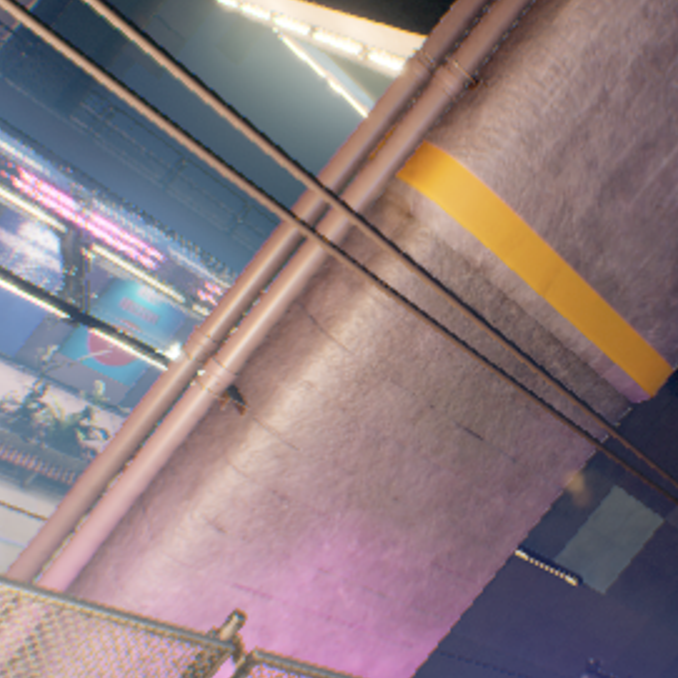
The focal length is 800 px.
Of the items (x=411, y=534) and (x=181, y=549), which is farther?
(x=411, y=534)

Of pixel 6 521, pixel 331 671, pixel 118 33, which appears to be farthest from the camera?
pixel 118 33

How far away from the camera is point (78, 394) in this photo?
93.2ft

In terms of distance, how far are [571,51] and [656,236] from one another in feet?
5.61

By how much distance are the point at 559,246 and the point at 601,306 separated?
75 centimetres

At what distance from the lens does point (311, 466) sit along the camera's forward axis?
6.05 m

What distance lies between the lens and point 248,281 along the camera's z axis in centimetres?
633

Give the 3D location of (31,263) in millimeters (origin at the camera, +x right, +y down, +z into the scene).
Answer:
(-8744, -2163, 26260)

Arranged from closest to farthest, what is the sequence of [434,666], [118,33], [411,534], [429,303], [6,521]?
[429,303]
[411,534]
[6,521]
[434,666]
[118,33]

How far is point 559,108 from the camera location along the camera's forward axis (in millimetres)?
5447

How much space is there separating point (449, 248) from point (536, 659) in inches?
854

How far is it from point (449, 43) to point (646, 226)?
2.08 metres

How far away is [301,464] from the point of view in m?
6.01

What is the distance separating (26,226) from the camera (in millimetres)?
25776

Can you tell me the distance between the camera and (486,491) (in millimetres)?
6775

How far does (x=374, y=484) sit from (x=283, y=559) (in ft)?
2.91

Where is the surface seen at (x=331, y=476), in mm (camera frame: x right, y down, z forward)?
(-3, 1050, 6148)

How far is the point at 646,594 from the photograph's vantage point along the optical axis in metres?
24.6

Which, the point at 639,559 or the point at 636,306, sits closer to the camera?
the point at 636,306

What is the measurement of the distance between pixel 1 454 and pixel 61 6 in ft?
62.0

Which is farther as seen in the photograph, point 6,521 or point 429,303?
point 6,521

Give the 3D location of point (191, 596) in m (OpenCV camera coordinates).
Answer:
(-1.02, 1.91, 6.18)

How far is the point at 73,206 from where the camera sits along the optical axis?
16634 millimetres
